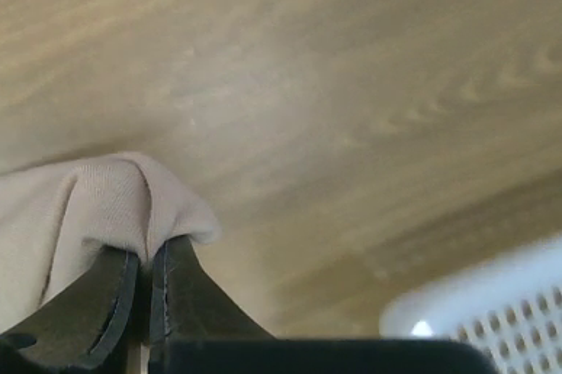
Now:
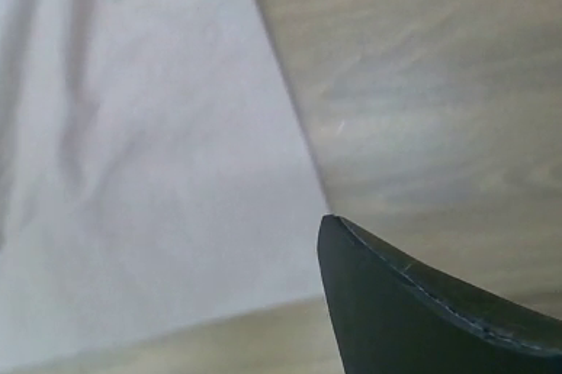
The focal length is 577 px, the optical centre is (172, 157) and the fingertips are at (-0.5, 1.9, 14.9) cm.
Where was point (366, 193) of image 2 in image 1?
[235, 181]
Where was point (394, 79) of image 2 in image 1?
[230, 66]
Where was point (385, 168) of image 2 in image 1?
[245, 154]
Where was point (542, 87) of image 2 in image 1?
[362, 45]
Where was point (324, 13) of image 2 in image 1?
[148, 17]
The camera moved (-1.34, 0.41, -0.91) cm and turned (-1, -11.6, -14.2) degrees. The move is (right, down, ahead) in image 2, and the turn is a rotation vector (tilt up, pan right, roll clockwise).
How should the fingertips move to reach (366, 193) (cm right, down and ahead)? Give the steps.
Match in image 1: (235, 181)
Lens distortion: small, but the parallax is too slight for a reliable depth
Estimated depth: about 29.8 cm
Right of the camera = (x - centre x) * depth / focal length = (366 - 172) * 29.8 / 577 = 10.0 cm
Down from the camera = (y - centre y) * depth / focal length = (193 - 157) * 29.8 / 577 = 1.9 cm
From the fingertips = (right, down, depth) - fingertips = (10.0, 1.9, 29.8) - (-0.5, 1.9, 14.9) = (10.5, 0.0, 14.9) cm
If I closed now, would that point be between the fingertips? no
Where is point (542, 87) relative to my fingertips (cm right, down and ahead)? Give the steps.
Match in image 1: (362, 45)
Lens distortion: small, but the parallax is too slight for a reliable depth
Estimated depth: about 28.3 cm
Right of the camera: about 18.4 cm
Down from the camera: about -3.5 cm
From the fingertips = (right, down, depth) - fingertips = (18.4, -3.5, 28.3) - (-0.5, 1.9, 14.9) = (18.9, -5.4, 13.4) cm
If I closed now, would that point be between the fingertips? no
